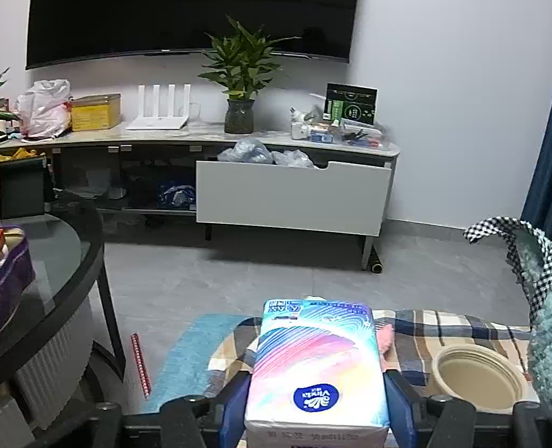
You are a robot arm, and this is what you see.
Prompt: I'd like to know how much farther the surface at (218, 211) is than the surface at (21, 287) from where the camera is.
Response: 73.9cm.

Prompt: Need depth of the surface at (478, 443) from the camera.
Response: 7.8cm.

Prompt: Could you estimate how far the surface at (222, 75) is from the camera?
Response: 114.1cm.

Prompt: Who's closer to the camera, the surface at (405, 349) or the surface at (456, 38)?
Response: The surface at (405, 349).

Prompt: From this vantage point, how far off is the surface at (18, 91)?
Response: 131.9cm.

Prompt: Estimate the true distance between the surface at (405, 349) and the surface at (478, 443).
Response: 32.7cm.

